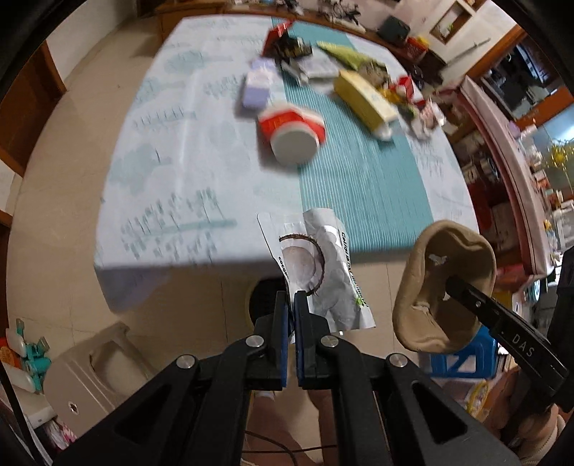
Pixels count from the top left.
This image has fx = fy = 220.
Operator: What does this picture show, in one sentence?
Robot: It is a wide-angle view from above of a robot gripper working at a covered table with assorted colorful goods on it, in a cluttered room.
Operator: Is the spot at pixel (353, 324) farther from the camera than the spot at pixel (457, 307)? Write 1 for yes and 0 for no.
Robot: 0
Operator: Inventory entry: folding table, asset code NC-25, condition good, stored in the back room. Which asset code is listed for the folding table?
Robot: NC-25
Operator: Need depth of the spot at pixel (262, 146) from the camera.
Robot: 252 millimeters
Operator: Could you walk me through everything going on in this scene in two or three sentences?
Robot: A gripper with dark fingers holds a crumpled, pale silvery wrapper near the edge of a table. The table has a white and teal covering, with a group of colorful items and packages toward its far side. Chairs stand near the table, and there are cluttered surfaces off to the right.
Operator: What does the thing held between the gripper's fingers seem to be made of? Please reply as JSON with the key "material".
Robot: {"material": "thin plastic or foil"}
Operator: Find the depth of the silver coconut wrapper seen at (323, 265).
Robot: 129 millimeters
